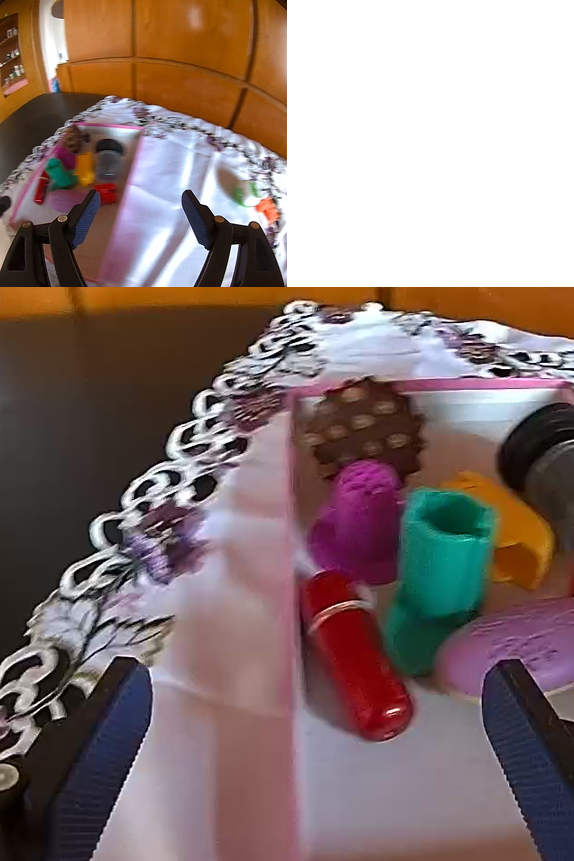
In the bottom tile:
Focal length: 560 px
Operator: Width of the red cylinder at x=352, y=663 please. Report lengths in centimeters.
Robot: About 2 cm.
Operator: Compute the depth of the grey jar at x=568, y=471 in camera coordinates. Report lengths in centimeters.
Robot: 25 cm from the camera.
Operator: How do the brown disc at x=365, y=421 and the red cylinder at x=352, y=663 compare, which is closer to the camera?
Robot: The red cylinder is in front.
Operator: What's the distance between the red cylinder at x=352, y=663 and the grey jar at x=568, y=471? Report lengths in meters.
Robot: That's roughly 0.14 m.
